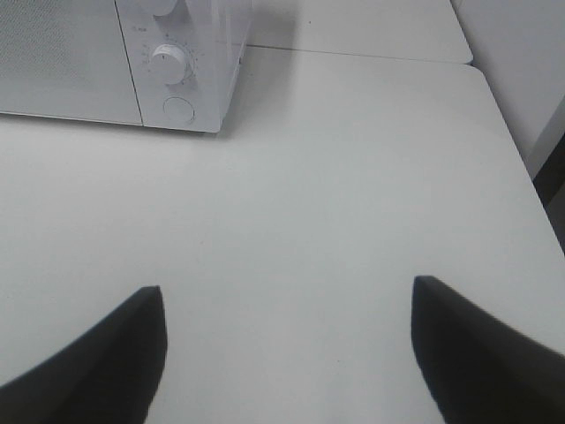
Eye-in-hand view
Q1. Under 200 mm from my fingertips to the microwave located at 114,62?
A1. no

